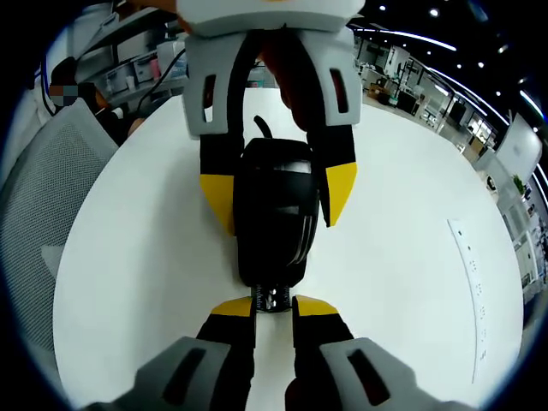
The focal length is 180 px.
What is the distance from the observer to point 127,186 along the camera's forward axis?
0.178m

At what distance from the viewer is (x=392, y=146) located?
297mm

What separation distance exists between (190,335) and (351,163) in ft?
0.530

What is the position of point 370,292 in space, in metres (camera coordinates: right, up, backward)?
(0.081, -0.071, -0.132)

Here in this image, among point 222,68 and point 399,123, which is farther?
point 399,123

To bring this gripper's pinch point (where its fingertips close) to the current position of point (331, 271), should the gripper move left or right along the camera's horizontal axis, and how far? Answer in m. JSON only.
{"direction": "right", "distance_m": 0.042}

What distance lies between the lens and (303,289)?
132 millimetres

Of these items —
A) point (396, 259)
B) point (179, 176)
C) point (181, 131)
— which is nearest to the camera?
point (396, 259)

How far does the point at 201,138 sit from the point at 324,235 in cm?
12.9

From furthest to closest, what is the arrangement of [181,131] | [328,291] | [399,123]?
[399,123], [181,131], [328,291]

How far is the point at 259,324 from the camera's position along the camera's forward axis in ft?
0.372

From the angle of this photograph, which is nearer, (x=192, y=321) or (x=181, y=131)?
(x=192, y=321)

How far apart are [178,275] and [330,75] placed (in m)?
0.174

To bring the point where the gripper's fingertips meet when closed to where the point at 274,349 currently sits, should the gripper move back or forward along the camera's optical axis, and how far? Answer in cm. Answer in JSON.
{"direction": "back", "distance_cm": 2.3}

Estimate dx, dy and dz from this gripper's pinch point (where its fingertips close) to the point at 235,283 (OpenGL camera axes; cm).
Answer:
(-3.6, 0.6, -0.5)

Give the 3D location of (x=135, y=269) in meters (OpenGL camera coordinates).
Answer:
(-0.128, -0.053, -0.122)

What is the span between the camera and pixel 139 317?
98mm

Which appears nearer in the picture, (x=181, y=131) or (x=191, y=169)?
(x=191, y=169)

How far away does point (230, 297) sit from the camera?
4.86 inches

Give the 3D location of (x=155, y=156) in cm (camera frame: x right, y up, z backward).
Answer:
(-17.9, 8.1, -21.6)

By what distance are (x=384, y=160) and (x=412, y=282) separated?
0.666 feet

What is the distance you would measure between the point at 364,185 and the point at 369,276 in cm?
11.9

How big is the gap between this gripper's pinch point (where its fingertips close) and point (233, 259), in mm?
48

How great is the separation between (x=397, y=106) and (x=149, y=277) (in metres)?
5.023

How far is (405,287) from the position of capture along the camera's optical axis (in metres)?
0.134

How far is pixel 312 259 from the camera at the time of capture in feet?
0.485

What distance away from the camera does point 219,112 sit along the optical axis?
83 millimetres
